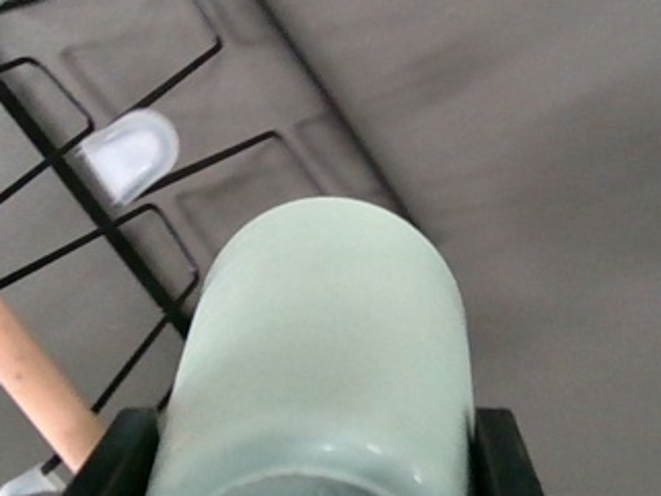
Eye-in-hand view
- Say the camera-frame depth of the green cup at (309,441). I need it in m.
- 0.122 m
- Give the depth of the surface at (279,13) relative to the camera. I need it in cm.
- 34.3 cm
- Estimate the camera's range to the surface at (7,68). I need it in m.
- 0.371 m
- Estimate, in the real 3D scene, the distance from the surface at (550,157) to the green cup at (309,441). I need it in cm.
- 25.9 cm
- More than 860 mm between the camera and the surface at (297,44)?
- Nope
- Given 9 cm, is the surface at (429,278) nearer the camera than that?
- Nope
